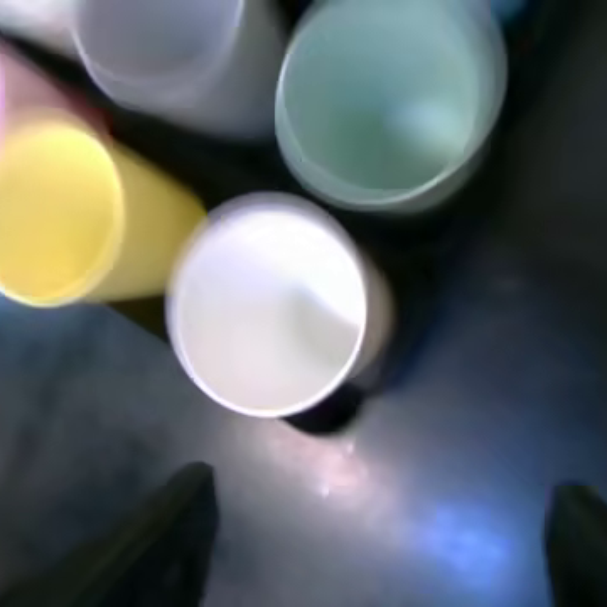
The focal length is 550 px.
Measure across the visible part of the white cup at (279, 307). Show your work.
True span ≈ 7.6 cm
Edge pixels: (193, 378), (354, 246)
Span in the image = √((354 - 193)² + (378 - 246)²) = 208 px
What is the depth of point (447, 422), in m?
0.268
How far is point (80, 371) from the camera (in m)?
0.321
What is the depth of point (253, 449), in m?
0.292
